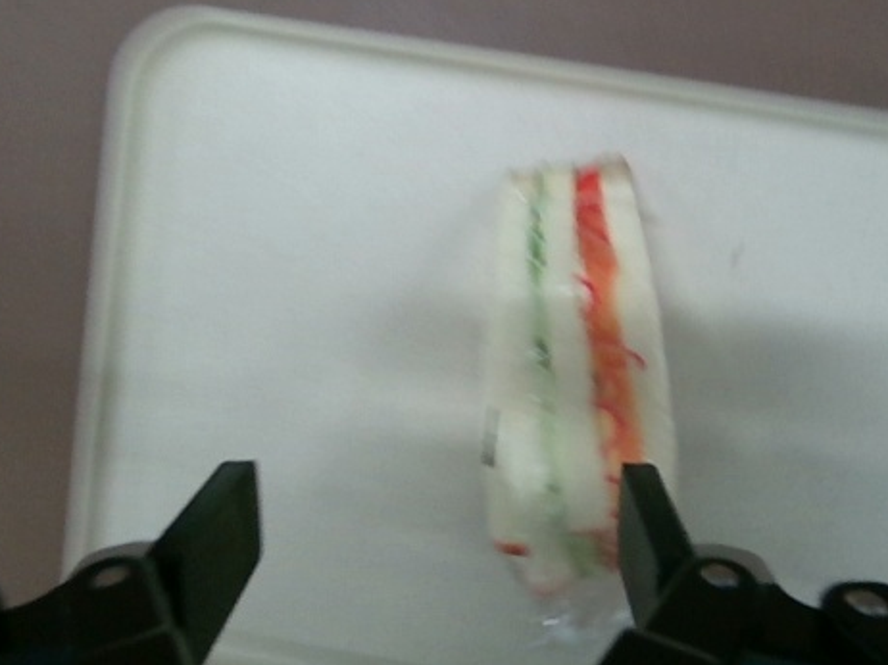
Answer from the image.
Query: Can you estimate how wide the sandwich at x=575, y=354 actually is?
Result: Approx. 6.0 centimeters.
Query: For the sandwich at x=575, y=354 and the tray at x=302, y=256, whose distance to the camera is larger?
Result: The tray.
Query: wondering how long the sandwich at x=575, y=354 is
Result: Approx. 13.9 centimeters.
